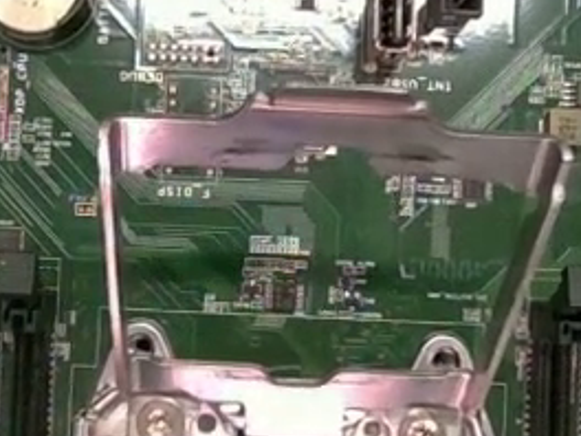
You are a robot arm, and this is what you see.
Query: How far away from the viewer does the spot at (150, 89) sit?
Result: 16.2 cm
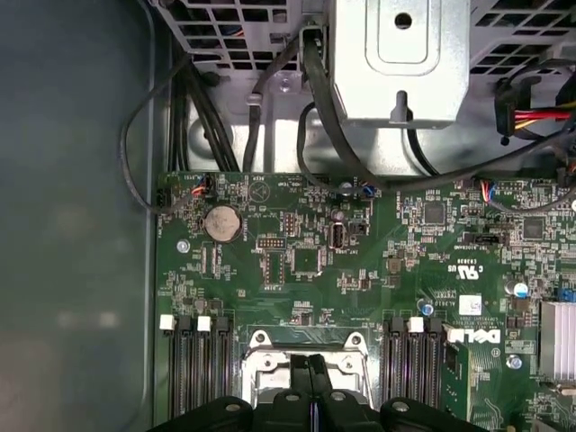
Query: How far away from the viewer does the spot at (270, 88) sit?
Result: 22.1 cm
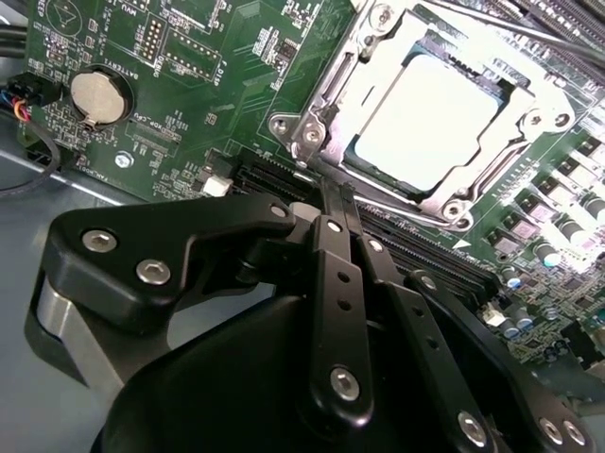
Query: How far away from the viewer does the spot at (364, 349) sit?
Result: 7.2 cm
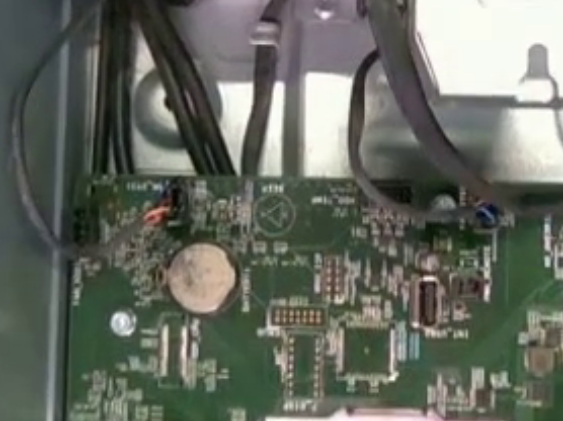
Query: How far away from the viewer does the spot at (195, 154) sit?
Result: 25.2 cm
